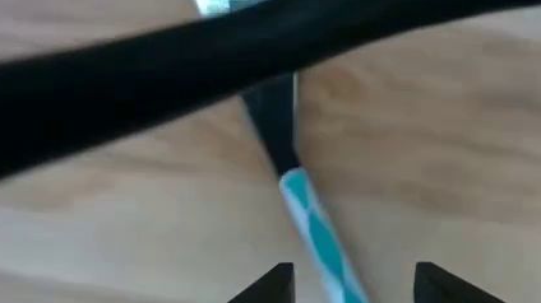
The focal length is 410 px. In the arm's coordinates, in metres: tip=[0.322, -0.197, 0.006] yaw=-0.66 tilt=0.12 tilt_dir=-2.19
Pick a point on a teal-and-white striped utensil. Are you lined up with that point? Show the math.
Teal-and-white striped utensil: at (342, 294)
Going straight down, the gripper lands at: (356, 255)
Offset right in the image ~ -0.004 m
Offset up in the image ~ -0.012 m
Image right, in the arm's axes = (cos(yaw), sin(yaw)) = (cos(-0.66), sin(-0.66)) = (0.790, -0.613)
Image up, in the arm's axes = (-sin(yaw), cos(yaw)) = (0.613, 0.790)
Move = offset right * image right + offset up * image up = -0.004 * (0.790, -0.613) + (-0.012) * (0.613, 0.790) = (-0.011, -0.007) m
Target = tip + move = (0.322, -0.197) + (-0.011, -0.007) = (0.311, -0.204) m
Length of the move = sqrt((-0.011)**2 + (-0.007)**2) = 0.013 m
Lined up (within 0.02 m)? 0.013 < 0.02, so yes
